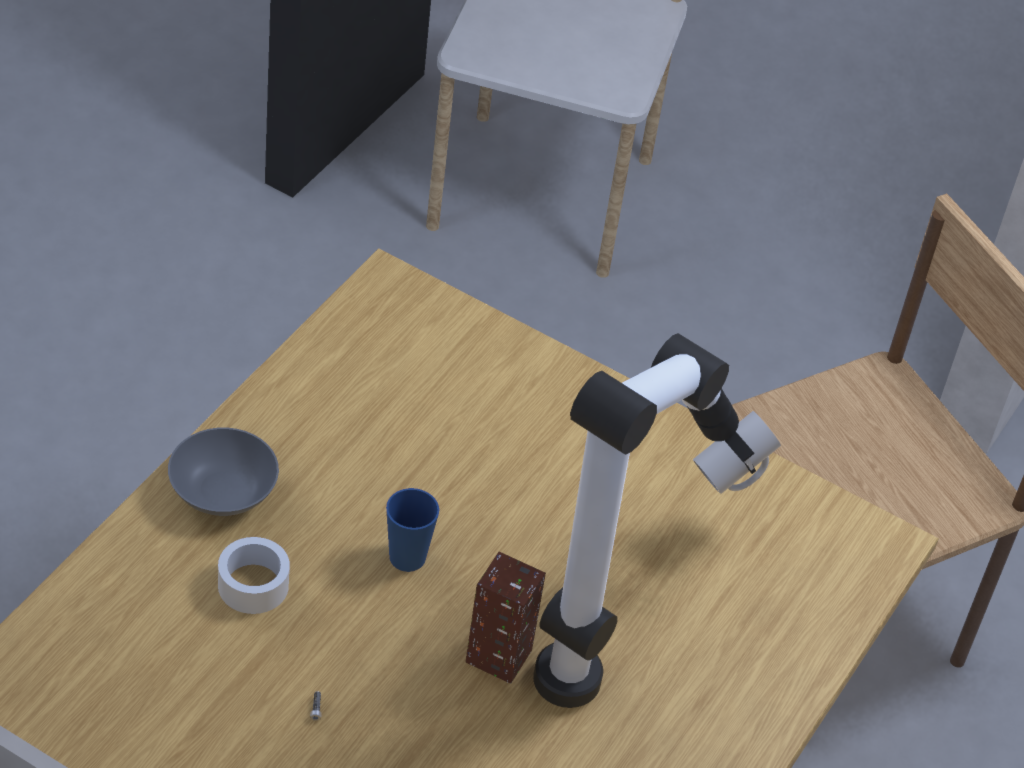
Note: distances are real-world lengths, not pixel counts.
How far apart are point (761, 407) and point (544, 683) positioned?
1.050m

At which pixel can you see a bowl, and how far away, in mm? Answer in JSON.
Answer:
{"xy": [223, 471], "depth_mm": 3541}

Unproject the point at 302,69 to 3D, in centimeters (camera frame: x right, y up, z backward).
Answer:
(-42.9, 64.4, -485.7)

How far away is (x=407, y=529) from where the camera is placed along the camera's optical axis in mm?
3365

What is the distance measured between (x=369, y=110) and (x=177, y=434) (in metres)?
0.994

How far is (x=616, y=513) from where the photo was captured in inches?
119.58

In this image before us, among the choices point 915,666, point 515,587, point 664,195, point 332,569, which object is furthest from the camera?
point 664,195

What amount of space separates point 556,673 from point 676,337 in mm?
512

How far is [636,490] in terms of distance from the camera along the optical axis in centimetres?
360.2

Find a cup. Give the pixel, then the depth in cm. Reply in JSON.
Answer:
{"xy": [410, 527], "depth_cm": 346.3}

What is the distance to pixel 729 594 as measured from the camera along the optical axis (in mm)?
3485

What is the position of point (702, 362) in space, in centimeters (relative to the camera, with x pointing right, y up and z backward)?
(25.2, 2.8, -313.3)

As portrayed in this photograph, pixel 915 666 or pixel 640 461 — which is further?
pixel 915 666

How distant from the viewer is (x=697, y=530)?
3561mm

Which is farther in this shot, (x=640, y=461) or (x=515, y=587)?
(x=640, y=461)

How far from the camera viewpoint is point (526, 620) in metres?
3.257

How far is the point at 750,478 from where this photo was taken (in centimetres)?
348.0

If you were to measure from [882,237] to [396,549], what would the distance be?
6.953 feet

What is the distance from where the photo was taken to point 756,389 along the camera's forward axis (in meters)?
4.863
